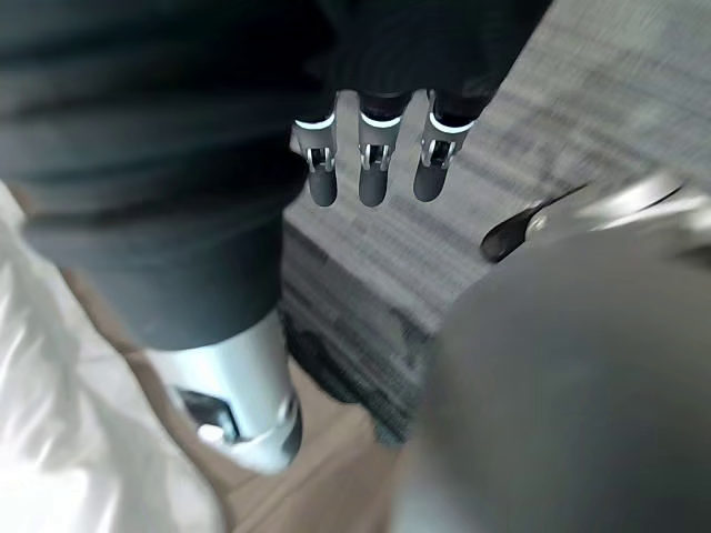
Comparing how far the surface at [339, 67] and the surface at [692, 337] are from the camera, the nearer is the surface at [339, 67].
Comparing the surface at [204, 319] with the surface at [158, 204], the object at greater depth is the surface at [204, 319].
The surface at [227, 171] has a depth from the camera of 0.072 m.
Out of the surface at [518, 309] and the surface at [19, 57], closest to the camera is the surface at [19, 57].
